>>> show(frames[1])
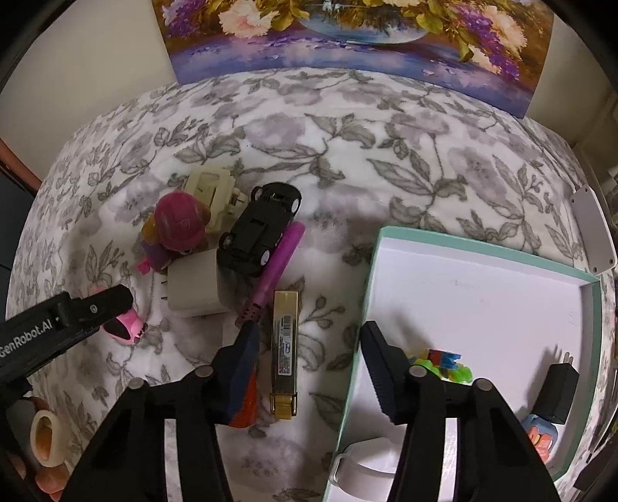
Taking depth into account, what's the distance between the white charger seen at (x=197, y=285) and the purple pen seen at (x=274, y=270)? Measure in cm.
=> 5 cm
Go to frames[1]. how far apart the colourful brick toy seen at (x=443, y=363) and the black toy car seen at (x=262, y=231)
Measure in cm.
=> 13 cm
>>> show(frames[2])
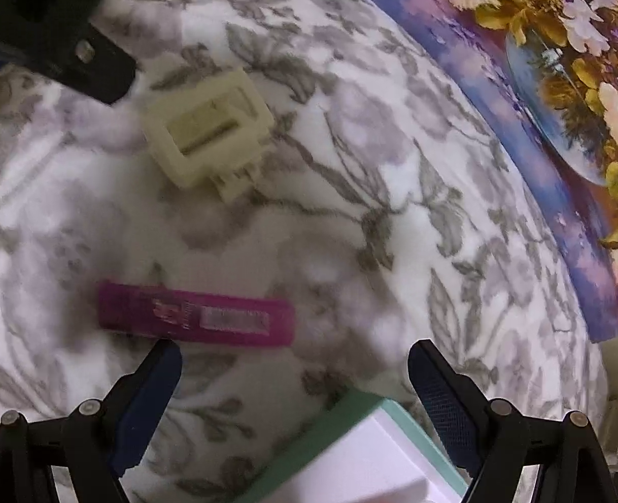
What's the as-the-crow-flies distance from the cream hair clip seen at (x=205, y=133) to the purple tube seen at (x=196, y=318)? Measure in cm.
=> 7 cm
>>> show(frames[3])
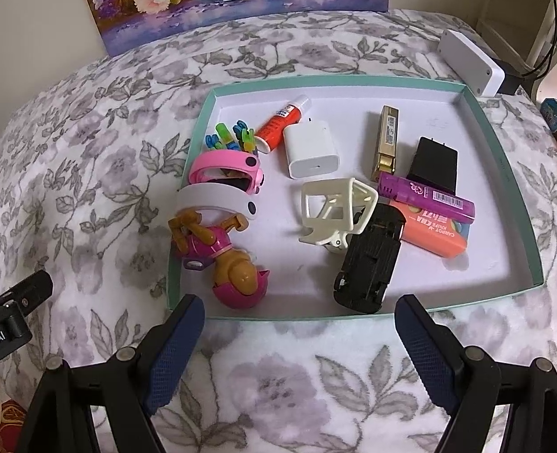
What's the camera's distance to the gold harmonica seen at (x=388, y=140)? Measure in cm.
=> 21 cm
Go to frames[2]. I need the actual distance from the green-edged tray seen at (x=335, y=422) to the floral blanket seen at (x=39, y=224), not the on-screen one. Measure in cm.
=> 15 cm
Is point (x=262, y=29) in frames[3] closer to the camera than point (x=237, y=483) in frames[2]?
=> No
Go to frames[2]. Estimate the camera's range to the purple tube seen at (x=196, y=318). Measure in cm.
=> 11 cm
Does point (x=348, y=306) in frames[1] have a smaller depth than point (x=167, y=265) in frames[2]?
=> No
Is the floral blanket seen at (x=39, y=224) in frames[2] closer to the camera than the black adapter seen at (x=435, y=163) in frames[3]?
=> Yes
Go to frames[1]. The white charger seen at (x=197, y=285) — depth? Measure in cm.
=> 14 cm
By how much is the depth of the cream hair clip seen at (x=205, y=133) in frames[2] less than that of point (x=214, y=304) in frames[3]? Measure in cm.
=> 8 cm
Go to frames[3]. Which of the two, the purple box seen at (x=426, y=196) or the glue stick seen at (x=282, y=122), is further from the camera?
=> The glue stick
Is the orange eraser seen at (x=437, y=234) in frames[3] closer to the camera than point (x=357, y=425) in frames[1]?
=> No
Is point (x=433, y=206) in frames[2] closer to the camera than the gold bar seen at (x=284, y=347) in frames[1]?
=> No
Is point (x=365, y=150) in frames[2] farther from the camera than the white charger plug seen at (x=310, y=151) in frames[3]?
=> No
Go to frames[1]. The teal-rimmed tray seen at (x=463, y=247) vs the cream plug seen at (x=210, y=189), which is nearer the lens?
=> The teal-rimmed tray
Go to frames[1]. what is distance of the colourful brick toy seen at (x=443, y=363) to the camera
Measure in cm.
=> 10 cm
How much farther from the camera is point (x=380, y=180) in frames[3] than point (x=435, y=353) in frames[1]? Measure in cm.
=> 7 cm
